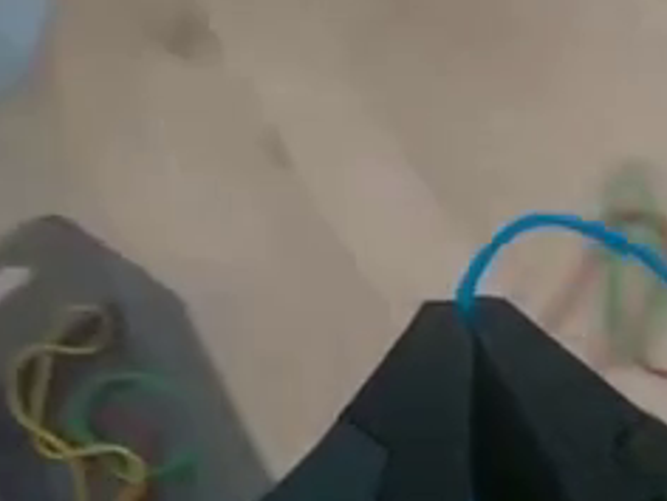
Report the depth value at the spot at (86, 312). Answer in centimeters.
43.3

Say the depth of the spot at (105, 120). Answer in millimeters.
471

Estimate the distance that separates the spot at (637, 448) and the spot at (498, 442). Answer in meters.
0.014

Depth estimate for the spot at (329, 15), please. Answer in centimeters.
44.4

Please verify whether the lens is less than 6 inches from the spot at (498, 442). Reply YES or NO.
YES

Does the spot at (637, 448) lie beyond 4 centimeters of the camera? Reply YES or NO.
YES

